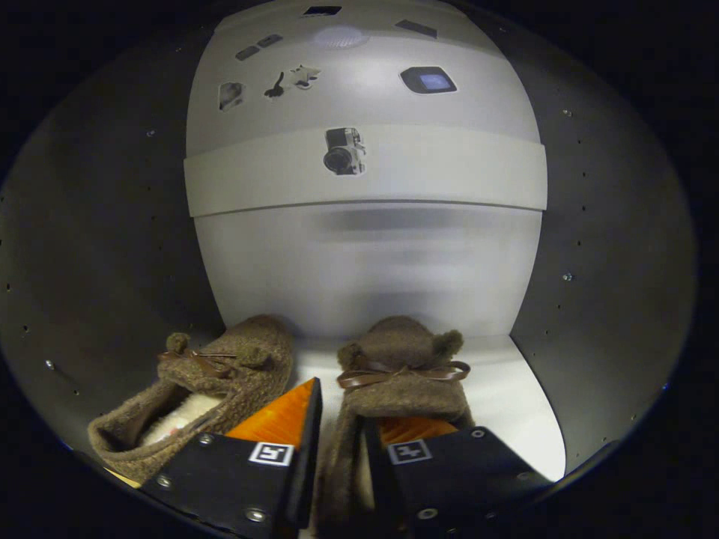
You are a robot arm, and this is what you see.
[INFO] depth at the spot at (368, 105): 15.3 centimetres
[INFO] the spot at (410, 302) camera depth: 22.0 centimetres
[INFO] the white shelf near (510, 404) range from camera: 14.9 centimetres
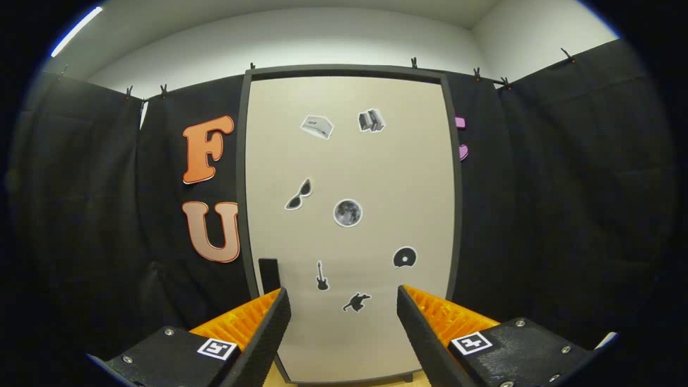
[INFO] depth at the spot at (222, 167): 85.1 centimetres
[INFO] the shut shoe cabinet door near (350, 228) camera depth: 34.3 centimetres
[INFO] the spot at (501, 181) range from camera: 88.6 centimetres
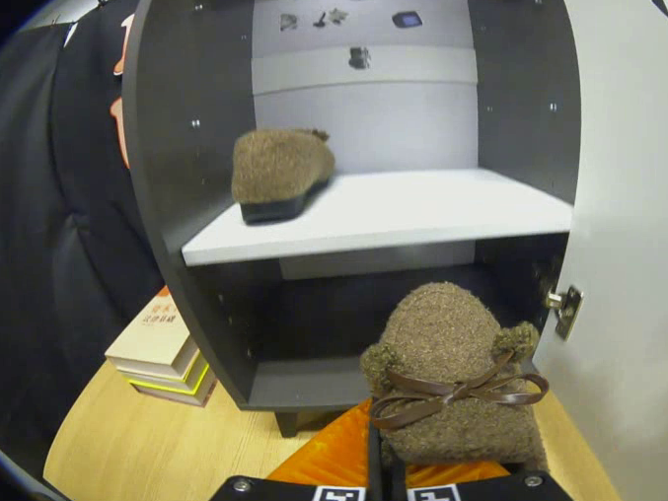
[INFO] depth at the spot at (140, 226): 75.5 centimetres
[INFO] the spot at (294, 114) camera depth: 41.4 centimetres
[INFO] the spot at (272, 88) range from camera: 39.6 centimetres
